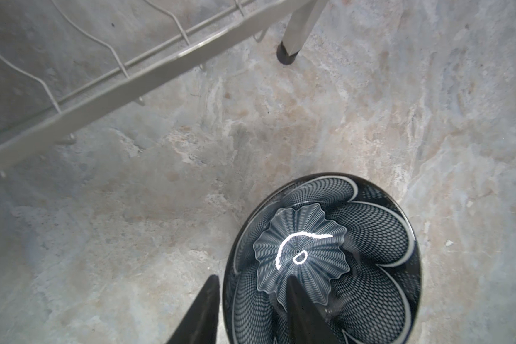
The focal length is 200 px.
**Question:** Robot: what's my move to the dish rack near (x=152, y=73) in my own frame, on all axes?
**Answer:** Left by 34 mm; up by 86 mm; forward by 15 mm

